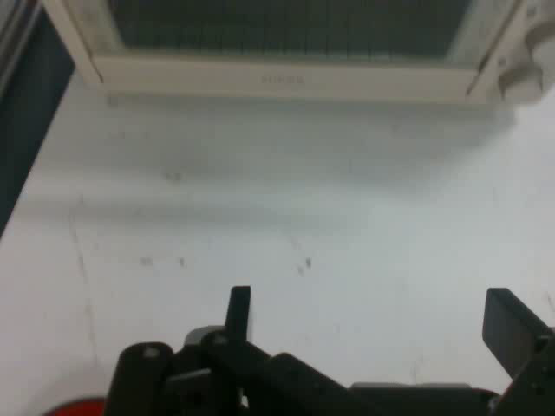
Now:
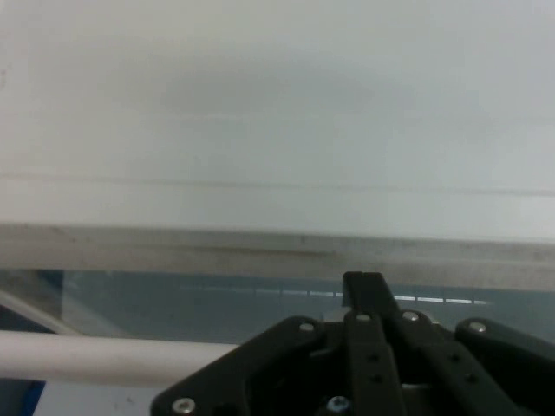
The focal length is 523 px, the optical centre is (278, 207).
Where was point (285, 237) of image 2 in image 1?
out of view
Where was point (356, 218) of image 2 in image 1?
out of view
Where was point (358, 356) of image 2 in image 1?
on the gripper
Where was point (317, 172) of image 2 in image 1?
out of view
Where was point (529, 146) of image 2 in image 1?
out of view
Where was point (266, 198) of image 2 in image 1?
out of view
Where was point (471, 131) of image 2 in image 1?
out of view
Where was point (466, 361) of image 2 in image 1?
on the gripper
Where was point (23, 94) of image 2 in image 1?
out of view
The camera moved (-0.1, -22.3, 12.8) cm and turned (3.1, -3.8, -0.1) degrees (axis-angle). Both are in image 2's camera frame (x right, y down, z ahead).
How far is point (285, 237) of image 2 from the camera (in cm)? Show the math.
Same point in image 1: out of view, so can't triangulate
Depth by eye ≈ 20.6 cm
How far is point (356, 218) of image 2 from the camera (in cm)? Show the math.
Same point in image 1: out of view, so can't triangulate
Depth by eye ≈ 20.4 cm
